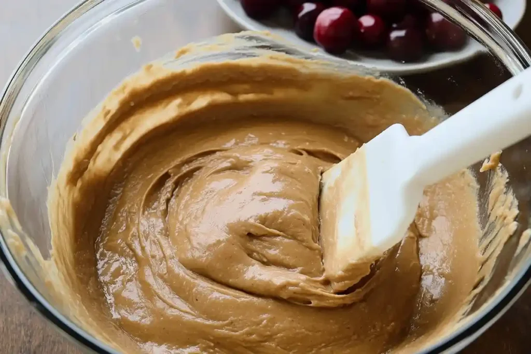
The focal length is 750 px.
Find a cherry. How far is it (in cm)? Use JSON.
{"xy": [335, 29], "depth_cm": 34.7}
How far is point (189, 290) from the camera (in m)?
0.31
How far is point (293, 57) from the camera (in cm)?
35.8
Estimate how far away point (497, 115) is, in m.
0.25
